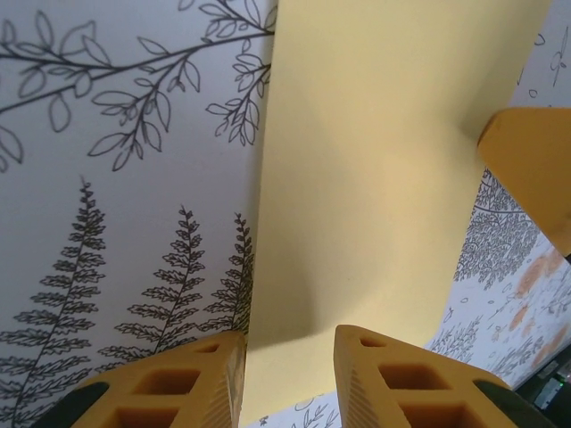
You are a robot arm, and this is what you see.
Query: What horizontal-and-vertical displacement aligns the gripper with the yellow paper sheet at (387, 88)? I need it in meters.
Result: Right: 0.024 meters / up: 0.063 meters
Query: fingertips to the yellow paper sheet, forward component along the gripper's axis only? I need it in meters.
Result: 0.023 meters
